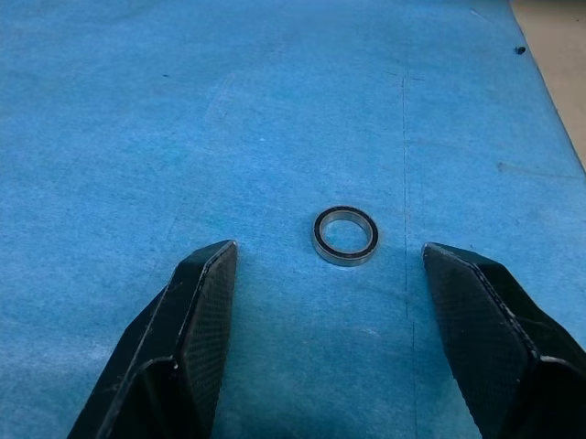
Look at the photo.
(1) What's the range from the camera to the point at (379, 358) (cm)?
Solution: The point at (379, 358) sits about 9.2 cm away.
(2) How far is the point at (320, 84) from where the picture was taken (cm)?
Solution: Depth: 16.7 cm.
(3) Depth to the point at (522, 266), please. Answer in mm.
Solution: Looks like 110 mm.
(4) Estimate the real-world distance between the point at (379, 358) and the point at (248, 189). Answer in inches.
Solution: Approximately 2.7 in.
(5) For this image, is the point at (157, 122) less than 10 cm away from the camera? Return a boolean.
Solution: False
